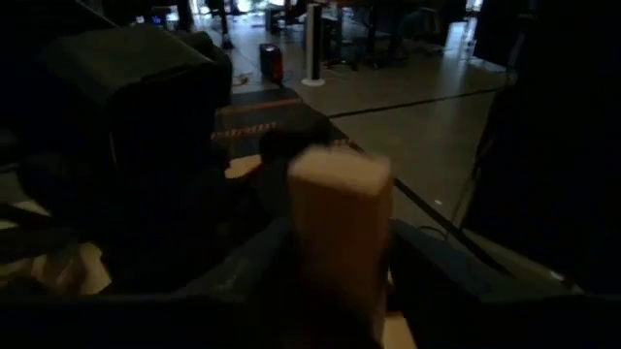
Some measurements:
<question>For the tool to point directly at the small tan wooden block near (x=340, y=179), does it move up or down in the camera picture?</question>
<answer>Up</answer>
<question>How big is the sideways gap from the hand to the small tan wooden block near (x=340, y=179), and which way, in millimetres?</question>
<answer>Left 3 millimetres</answer>
